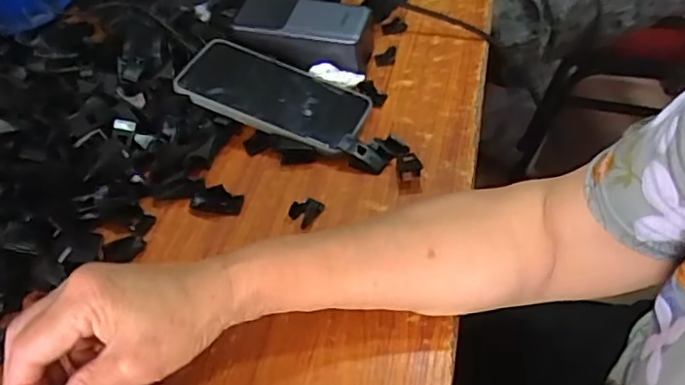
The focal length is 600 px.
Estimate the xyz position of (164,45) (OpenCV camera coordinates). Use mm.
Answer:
(-170, -141, 572)

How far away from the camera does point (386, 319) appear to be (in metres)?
0.400

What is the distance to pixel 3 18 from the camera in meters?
0.663

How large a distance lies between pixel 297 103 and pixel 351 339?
0.229m

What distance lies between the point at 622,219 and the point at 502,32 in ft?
1.998

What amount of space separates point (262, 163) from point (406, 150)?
0.404 feet

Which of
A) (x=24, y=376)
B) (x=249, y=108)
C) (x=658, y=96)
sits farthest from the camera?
(x=658, y=96)

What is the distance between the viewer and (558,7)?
0.881m

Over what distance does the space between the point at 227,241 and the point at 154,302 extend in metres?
0.141

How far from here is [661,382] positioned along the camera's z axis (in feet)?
0.928

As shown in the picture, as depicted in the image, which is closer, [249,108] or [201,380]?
[201,380]

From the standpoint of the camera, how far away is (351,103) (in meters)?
0.543

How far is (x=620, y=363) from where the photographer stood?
1.407 ft

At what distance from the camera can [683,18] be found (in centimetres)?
97.0

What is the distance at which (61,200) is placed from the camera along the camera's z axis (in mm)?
460

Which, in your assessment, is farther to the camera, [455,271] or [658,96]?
[658,96]

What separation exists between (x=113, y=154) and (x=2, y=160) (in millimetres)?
77

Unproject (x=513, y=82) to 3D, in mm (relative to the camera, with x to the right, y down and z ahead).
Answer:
(264, -171, 922)

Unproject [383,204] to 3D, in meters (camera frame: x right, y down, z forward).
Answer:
(0.032, 0.010, 0.469)

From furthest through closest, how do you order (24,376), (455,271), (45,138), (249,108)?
(249,108), (45,138), (455,271), (24,376)

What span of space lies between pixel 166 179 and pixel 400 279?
0.734 ft

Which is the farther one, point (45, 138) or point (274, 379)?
point (45, 138)

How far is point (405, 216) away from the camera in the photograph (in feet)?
1.252
